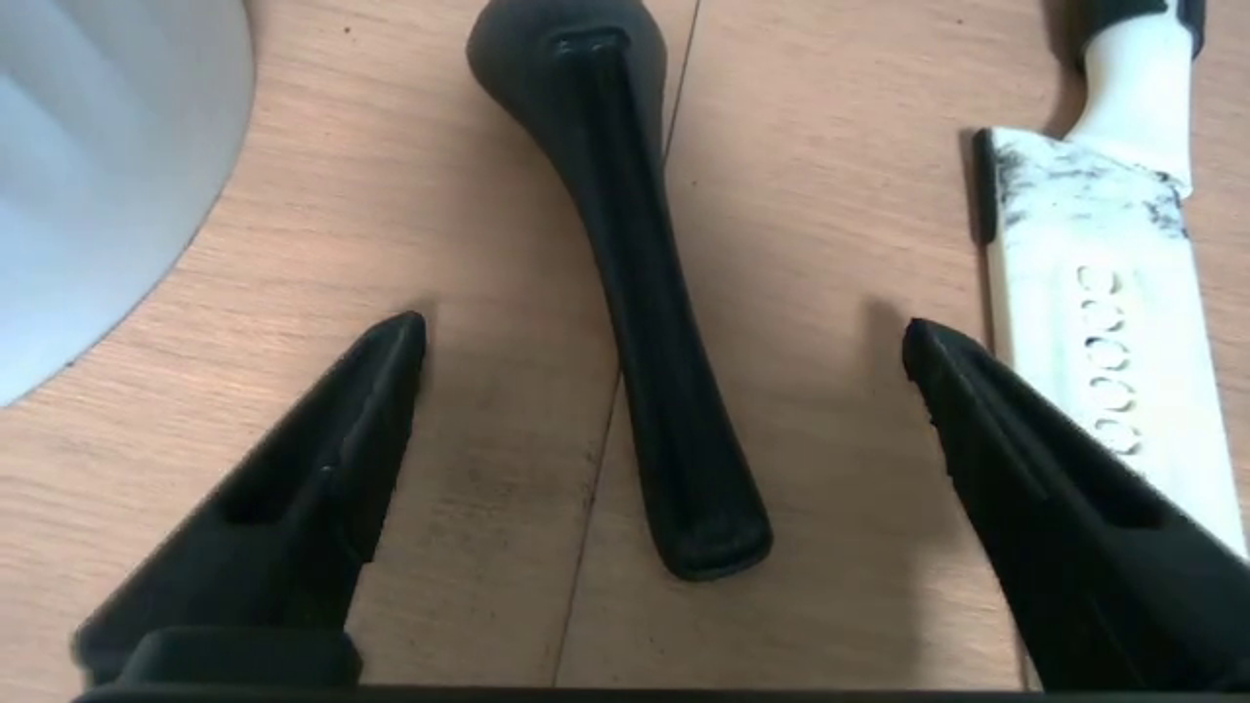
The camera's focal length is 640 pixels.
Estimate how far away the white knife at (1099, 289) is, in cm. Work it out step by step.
True size ≈ 4.8 cm
Edge pixels: (986, 300), (1198, 280)
Size in the image = √((1198 − 986)² + (300 − 280)²) = 213 px
Distance from the camera = focal length × true size / size in the image = 640 × 4.8 / 213 = 14.4 cm
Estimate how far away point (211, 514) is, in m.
0.075
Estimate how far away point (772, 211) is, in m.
0.153
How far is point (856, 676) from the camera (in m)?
0.129
